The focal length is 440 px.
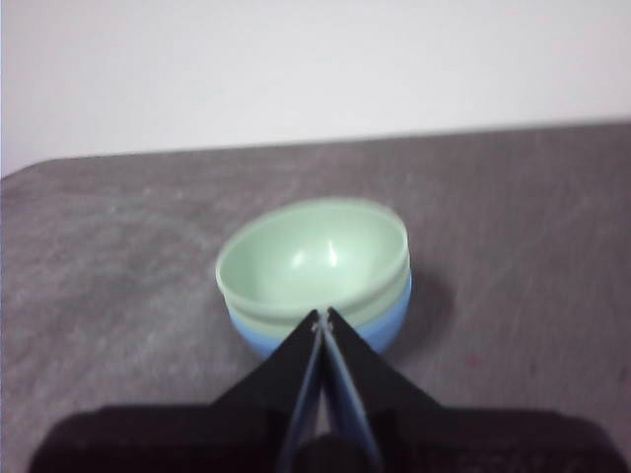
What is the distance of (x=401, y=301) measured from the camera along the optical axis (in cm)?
29.9

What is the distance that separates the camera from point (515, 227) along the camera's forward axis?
45.2cm

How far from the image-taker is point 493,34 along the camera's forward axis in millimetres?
649

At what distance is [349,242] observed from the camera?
380 mm

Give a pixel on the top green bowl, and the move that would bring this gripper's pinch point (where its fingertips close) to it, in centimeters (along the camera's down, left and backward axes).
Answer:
(311,258), offset (-0.8, 1.2, -27.7)

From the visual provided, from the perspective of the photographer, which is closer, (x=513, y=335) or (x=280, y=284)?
(x=513, y=335)

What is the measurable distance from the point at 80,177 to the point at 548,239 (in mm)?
805

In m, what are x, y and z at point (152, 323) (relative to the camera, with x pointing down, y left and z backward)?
(0.082, 0.157, -0.411)

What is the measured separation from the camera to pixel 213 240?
53.6 cm

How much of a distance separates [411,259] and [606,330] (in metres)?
0.17

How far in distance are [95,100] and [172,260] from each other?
0.55m

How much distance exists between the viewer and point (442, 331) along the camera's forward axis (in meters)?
0.34

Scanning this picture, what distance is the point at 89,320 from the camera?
1.412 feet

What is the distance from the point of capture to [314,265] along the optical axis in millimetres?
401

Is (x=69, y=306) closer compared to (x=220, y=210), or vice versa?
(x=69, y=306)

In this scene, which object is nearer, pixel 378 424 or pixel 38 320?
pixel 378 424

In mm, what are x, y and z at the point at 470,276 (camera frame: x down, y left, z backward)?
(37, -131, -396)

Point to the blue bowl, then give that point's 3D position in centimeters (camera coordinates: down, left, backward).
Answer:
(389, 319), at (5.6, -4.3, -29.0)

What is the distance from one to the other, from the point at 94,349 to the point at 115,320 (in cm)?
3.8
